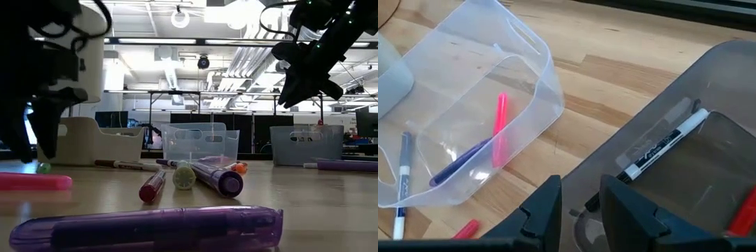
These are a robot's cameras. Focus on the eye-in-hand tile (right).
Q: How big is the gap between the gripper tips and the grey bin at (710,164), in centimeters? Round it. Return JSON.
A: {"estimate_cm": 16}
